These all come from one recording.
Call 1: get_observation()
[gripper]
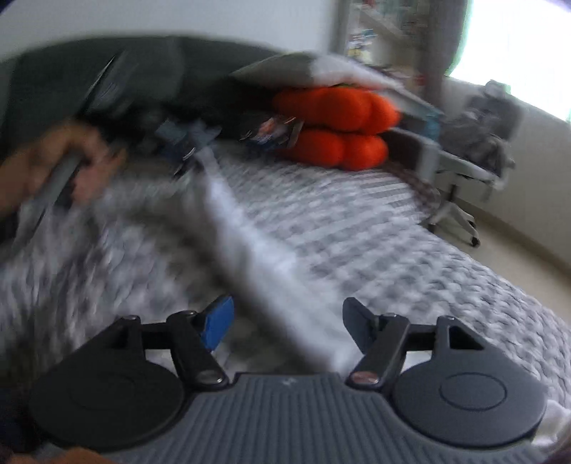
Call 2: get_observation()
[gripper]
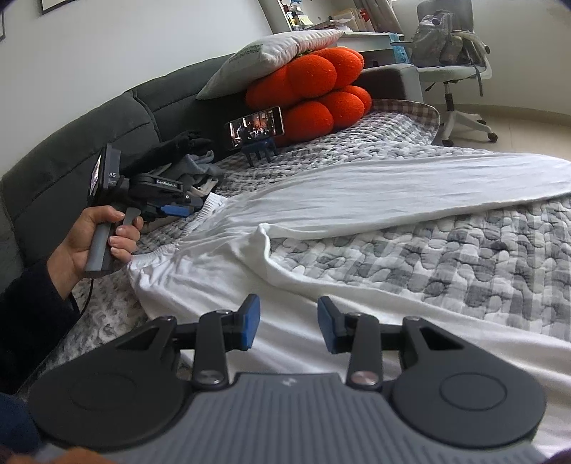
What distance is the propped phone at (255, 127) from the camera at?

about 61.3 cm

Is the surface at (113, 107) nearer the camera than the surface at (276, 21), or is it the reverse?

the surface at (113, 107)

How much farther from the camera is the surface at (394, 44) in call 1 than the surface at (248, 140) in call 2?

94.7 cm

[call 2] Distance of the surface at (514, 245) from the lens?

about 15.8 cm

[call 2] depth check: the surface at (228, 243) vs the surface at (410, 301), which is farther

the surface at (228, 243)

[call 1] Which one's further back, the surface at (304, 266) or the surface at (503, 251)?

the surface at (503, 251)

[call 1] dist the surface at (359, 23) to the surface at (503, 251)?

about 173.9 cm

